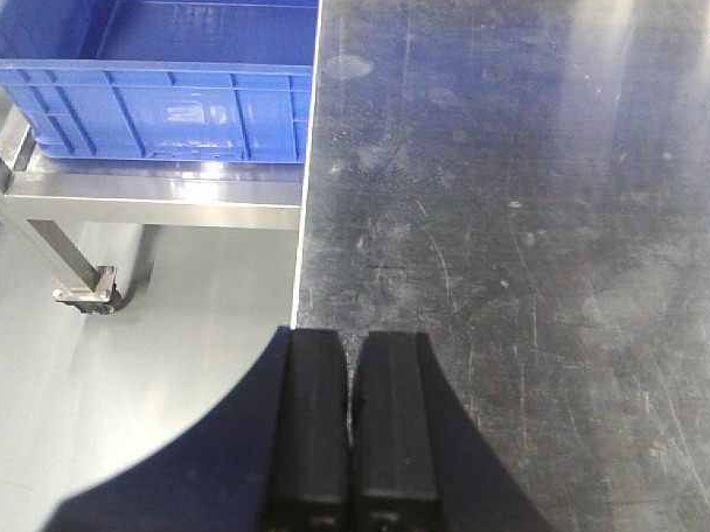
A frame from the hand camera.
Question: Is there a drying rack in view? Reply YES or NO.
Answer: NO

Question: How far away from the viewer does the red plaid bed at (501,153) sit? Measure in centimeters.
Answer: I can't answer that: there isn't a red plaid bed in the photo.

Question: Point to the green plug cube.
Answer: I can't tell, because I don't see any green plug cube.

Question: Tell me how far into the scene the point at (98,39) sits, measured from the camera. Measure in centimeters.
Answer: 86.5 cm

Question: Where in the image can you see a blue crate?
Answer: (153,71)

Question: how far is it the point at (669,127) to the point at (95,78)
Measure in centimeters.
Answer: 56.4 cm

